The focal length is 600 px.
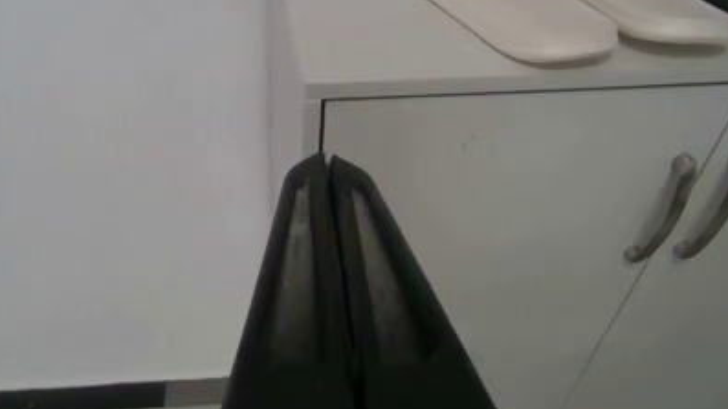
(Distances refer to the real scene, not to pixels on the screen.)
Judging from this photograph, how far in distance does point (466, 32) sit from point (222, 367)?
0.627 m

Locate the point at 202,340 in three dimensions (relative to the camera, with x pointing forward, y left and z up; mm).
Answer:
(785, 219, -183)

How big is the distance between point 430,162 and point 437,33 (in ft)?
0.229

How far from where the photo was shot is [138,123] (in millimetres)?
560

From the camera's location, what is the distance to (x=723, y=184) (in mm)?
390

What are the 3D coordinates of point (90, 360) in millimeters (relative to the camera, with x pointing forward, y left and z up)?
(768, 371, -213)

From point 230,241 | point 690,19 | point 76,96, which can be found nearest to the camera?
point 690,19

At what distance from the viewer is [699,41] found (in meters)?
0.324

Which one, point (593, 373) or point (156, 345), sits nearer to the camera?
point (593, 373)

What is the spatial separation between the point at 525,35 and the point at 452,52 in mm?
36

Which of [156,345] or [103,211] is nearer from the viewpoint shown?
[103,211]

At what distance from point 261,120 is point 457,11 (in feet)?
0.954

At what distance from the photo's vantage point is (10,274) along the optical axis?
2.111 feet

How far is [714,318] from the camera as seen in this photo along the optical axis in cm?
49.2

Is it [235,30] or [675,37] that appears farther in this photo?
[235,30]

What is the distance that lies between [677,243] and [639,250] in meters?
0.034

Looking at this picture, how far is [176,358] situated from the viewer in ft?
2.627

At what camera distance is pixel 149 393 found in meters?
0.827

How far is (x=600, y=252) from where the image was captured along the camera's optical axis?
1.338 ft

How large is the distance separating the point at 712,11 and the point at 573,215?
12.7cm

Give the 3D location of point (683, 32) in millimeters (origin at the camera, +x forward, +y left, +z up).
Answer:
(321, -157, 86)

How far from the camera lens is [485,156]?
33.3cm

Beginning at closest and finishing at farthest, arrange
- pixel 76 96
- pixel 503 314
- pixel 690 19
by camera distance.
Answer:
1. pixel 690 19
2. pixel 503 314
3. pixel 76 96
